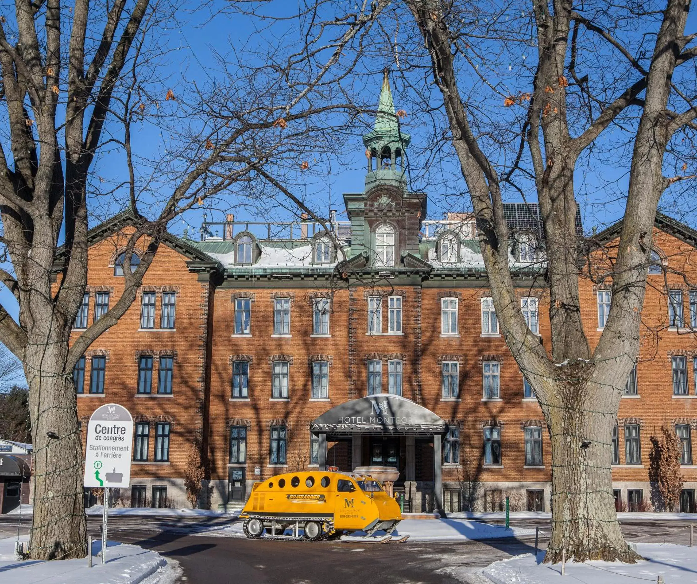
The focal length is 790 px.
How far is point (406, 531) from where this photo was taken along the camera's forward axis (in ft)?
80.9

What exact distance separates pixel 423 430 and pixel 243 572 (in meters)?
18.6

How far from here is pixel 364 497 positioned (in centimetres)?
2144

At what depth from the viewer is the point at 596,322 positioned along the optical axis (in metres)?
37.2

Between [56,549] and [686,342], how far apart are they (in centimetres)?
3116

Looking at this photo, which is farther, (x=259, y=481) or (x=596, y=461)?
(x=259, y=481)

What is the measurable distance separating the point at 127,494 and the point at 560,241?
92.7ft

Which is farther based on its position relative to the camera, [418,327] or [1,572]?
[418,327]

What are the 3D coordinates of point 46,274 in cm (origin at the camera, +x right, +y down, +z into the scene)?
(-542, -31, 1412)

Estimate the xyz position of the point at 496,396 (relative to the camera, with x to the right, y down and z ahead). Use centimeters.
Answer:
(695, 490, 3694)

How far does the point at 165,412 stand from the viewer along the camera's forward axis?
120ft

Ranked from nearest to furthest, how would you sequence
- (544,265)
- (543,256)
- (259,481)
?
(543,256) < (544,265) < (259,481)

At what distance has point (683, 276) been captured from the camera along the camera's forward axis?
1150 cm

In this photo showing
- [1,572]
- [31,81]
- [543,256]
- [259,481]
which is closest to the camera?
[1,572]

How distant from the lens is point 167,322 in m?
37.6

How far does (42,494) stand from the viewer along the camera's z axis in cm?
1346

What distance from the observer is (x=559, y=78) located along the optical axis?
13070 millimetres

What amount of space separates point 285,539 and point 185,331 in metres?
17.5

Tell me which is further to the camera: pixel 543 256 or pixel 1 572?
pixel 543 256

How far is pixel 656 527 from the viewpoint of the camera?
26.0 meters

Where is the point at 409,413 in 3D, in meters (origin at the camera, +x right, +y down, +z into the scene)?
(2.51, 5.04, 32.56)

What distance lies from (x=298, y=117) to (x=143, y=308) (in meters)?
26.3

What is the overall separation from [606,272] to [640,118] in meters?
5.70
